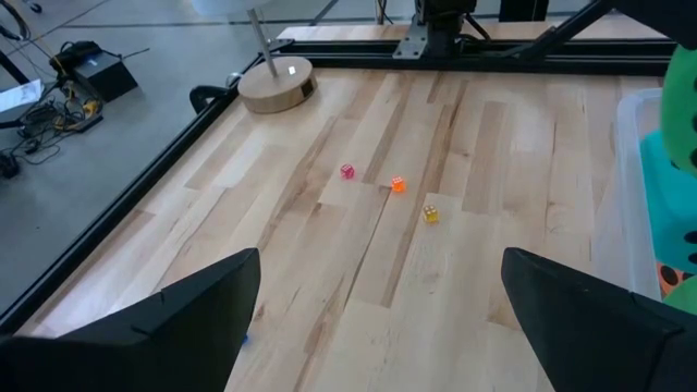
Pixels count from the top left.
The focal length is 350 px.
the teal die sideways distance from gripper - right 18.2 centimetres
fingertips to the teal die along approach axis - 10.5 centimetres
